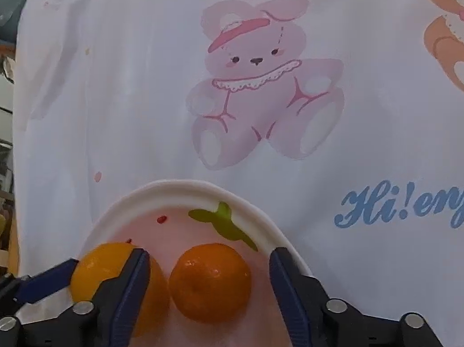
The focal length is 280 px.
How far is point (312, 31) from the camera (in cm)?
15.1
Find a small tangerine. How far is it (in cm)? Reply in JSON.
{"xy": [210, 283], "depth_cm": 12.6}
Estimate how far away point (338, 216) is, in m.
0.12
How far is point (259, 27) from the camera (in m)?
0.18
